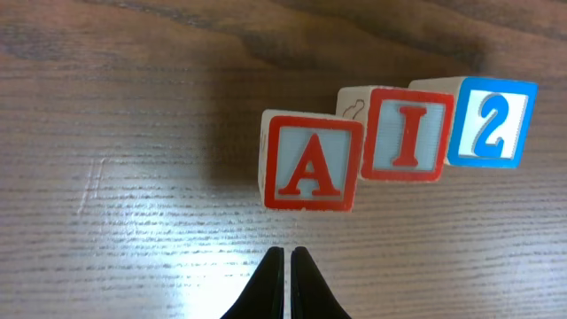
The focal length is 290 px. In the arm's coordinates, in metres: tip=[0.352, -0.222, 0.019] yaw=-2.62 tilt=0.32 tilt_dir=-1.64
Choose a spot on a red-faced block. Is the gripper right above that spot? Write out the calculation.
Red-faced block: at (404, 115)
Spot straight below the gripper: (271, 225)
Error right in the image ≈ 0.037 m
Error up in the image ≈ 0.048 m
Image right, in the arm's axes = (cos(yaw), sin(yaw)) = (cos(-2.62), sin(-2.62)) = (-0.867, -0.498)
Image up, in the arm's axes = (-sin(yaw), cos(yaw)) = (0.498, -0.867)
Move = error right × image right + error up × image up = 0.037 × (-0.867, -0.498) + 0.048 × (0.498, -0.867) = (-0.008, -0.060) m
New position = tip + move = (0.352, -0.222) + (-0.008, -0.060) = (0.344, -0.282) m
Distance to move = √((-0.008)² + (-0.060)²) = 0.061 m
Lined up (within 0.02 m)? 0.061 ≥ 0.02, so no
